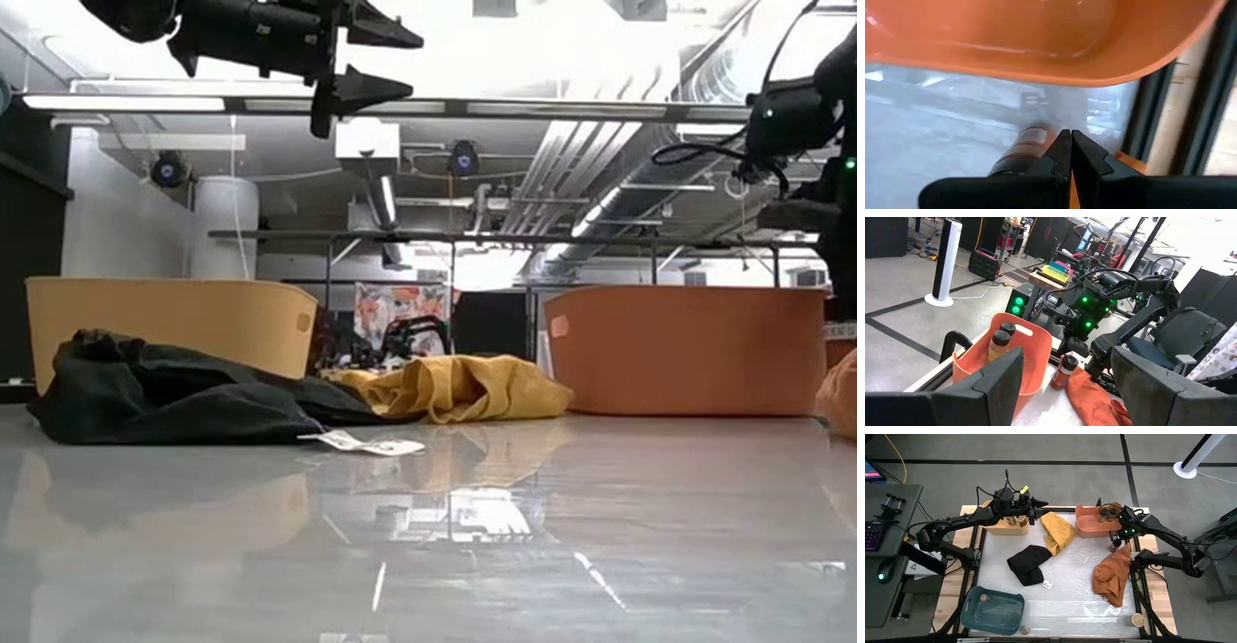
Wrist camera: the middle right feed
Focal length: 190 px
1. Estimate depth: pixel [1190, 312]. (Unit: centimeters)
~209.3 cm
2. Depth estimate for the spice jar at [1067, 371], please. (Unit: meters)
~0.538 m
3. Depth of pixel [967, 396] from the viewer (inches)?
~2.0 in
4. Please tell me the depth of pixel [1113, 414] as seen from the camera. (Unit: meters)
~0.518 m
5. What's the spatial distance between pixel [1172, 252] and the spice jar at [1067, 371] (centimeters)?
~489.7 cm
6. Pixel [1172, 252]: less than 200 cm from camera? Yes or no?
no
